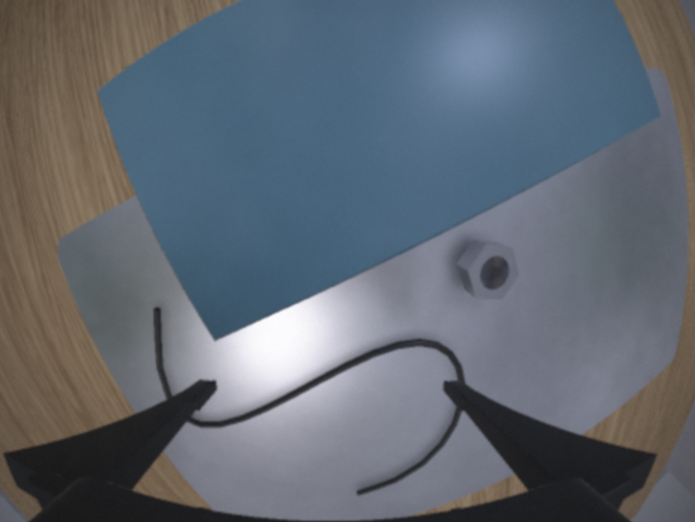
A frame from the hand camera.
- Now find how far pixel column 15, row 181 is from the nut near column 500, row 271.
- about 28.4 centimeters
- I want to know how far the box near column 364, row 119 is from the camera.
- about 5.4 centimeters
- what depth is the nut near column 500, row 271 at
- about 14.8 centimeters
